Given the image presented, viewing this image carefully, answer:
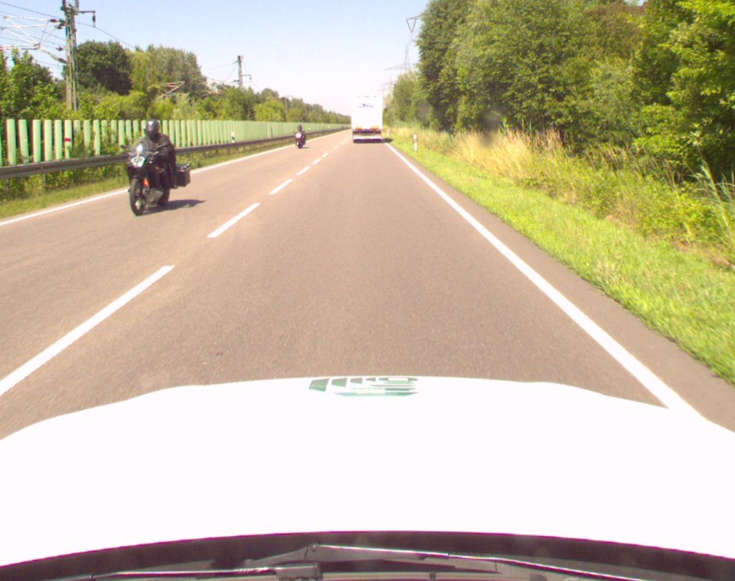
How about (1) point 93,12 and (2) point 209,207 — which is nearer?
(2) point 209,207

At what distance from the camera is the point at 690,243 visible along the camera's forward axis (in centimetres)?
865

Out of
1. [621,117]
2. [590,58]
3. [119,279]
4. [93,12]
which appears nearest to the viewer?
[119,279]

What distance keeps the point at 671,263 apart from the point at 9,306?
6498 mm

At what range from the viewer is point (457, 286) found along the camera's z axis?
645cm

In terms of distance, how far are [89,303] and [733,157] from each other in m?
11.4

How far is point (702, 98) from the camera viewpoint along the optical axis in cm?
1216

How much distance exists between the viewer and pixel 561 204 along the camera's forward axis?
13.2 metres

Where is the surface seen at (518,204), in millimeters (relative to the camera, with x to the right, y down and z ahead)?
(2591, -1479, 11585)

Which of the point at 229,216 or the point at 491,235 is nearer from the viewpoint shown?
the point at 491,235

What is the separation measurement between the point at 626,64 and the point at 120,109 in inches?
891

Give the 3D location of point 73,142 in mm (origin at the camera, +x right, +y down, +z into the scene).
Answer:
(-9334, -4580, 20694)

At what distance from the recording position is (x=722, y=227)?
9.31 metres

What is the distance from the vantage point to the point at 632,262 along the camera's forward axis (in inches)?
269

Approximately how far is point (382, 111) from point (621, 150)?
1461 inches

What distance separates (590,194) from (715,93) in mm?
2683

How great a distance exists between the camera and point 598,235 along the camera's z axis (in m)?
8.57

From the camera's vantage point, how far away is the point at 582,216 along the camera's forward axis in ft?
35.1

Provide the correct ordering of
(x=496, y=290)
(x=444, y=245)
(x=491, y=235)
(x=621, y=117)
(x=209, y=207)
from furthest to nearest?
(x=621, y=117), (x=209, y=207), (x=491, y=235), (x=444, y=245), (x=496, y=290)

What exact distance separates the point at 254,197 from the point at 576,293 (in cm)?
961

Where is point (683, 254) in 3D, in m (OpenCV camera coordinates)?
(3.56, -0.43, 7.77)

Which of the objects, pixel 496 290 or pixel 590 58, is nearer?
pixel 496 290

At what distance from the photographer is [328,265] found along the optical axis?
7.53m
